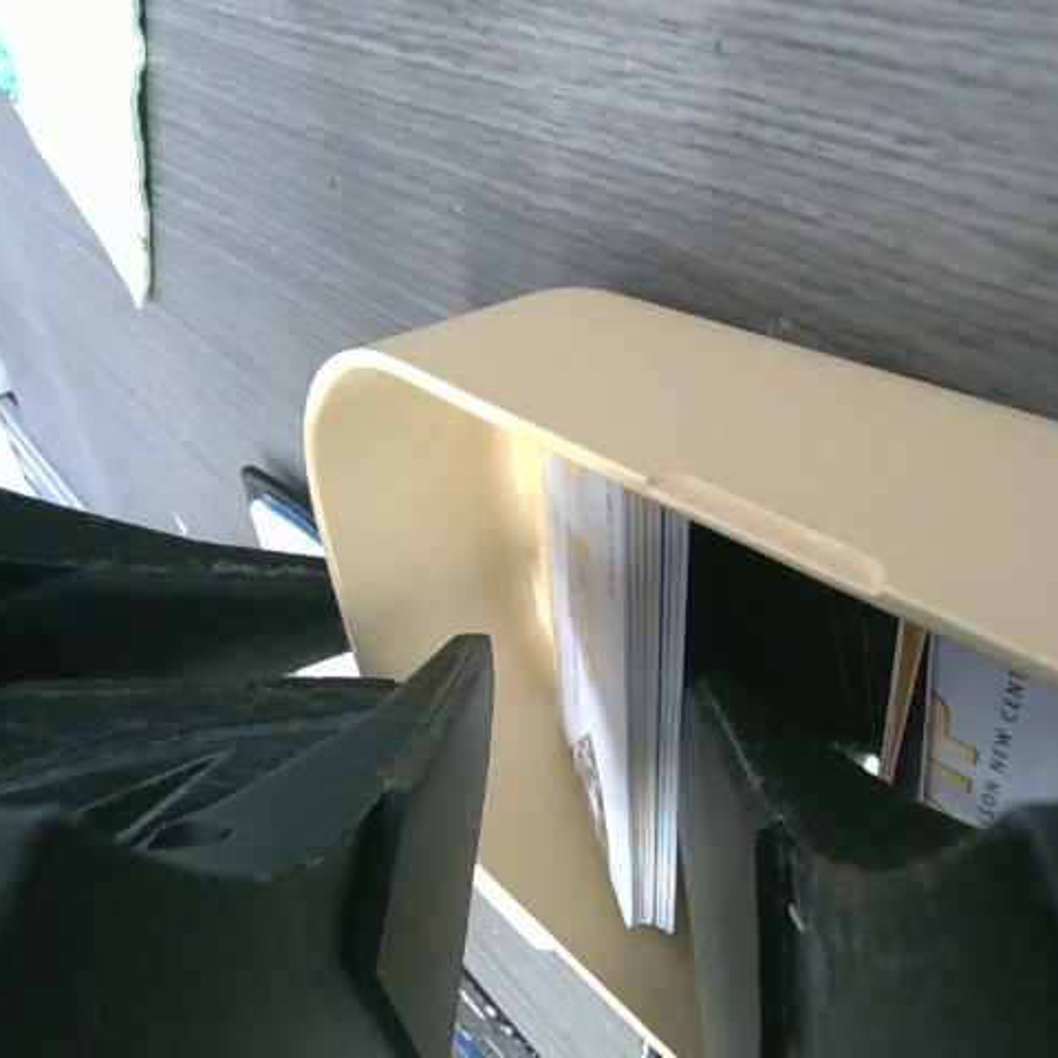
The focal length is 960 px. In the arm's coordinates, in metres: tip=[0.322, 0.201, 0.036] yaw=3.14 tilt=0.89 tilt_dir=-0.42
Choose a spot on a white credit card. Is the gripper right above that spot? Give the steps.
White credit card: pixel (1023, 743)
Spot straight below the gripper: (590, 647)
Gap right in the image ≈ 0.061 m
Gap up in the image ≈ 0.013 m, ignoring height (the point only appears below the landing spot because of the viewpoint)
Image right, in the arm's axes = (cos(yaw), sin(yaw)) = (cos(3.14), sin(3.14)) = (-1.000, 0.002)
Image up, in the arm's axes = (-sin(yaw), cos(yaw)) = (-0.002, -1.000)
Move = gap right × image right + gap up × image up = 0.061 × (-1.000, 0.002) + 0.013 × (-0.002, -1.000) = (-0.061, -0.013) m
New position = tip + move = (0.322, 0.201) + (-0.061, -0.013) = (0.261, 0.188) m
Distance to move = √((-0.061)² + (-0.013)²) = 0.062 m
Lined up (within 0.02 m)? 0.062 ≥ 0.02, so no
